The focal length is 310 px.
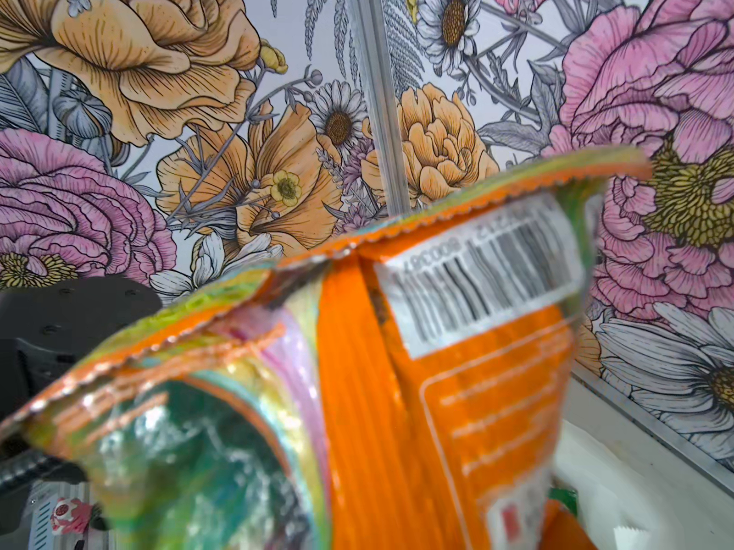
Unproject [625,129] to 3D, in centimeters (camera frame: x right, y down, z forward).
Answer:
(26.1, -13.6, 30.0)

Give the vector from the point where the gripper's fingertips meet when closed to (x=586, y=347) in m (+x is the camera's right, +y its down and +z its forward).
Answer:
(0.351, 0.055, 0.379)

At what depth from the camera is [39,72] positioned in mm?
380

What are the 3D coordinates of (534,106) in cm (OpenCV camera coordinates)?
(20.4, -19.0, 36.9)

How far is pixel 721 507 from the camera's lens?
12.95 inches

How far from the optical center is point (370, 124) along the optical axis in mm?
624

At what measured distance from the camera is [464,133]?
48.3cm

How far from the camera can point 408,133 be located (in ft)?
1.99

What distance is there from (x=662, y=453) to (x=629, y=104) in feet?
1.36

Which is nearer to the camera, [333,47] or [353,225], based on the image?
[333,47]

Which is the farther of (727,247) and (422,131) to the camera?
(422,131)

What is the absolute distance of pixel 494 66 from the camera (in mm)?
392

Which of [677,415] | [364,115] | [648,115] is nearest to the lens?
[648,115]

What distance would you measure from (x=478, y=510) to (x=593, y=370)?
21.91 inches

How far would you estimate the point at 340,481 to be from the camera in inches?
2.01

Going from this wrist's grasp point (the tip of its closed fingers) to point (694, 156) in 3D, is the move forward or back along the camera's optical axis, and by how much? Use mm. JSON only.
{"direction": "forward", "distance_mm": 172}

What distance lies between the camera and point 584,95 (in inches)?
12.54

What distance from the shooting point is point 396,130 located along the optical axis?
0.63m

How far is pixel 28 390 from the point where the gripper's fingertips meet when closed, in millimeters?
168

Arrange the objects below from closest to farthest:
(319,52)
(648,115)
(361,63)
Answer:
(648,115)
(319,52)
(361,63)

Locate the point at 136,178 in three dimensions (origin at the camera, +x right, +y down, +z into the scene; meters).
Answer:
(-0.326, -0.127, 0.468)

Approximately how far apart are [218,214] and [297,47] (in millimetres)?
279

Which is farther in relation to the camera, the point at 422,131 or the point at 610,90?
the point at 422,131

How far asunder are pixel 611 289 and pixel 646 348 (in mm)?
87

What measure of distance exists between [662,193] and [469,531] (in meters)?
0.38

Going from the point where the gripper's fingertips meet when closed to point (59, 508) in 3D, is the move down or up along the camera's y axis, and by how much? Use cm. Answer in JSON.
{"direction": "down", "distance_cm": 28.1}

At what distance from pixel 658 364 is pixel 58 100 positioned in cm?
80.6
